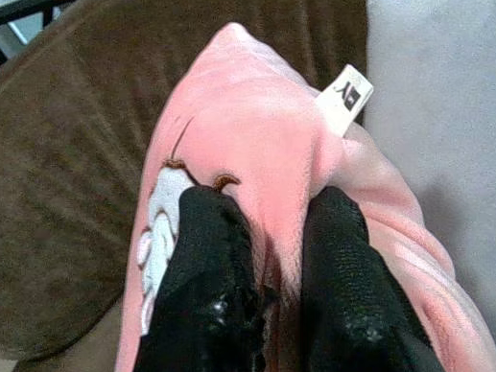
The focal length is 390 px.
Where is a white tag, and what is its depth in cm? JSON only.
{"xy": [342, 101], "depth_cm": 11.6}
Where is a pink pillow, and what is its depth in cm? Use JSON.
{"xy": [244, 120], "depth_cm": 9.5}
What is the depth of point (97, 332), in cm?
55.4
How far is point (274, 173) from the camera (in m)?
0.08
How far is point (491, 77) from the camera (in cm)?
19.3
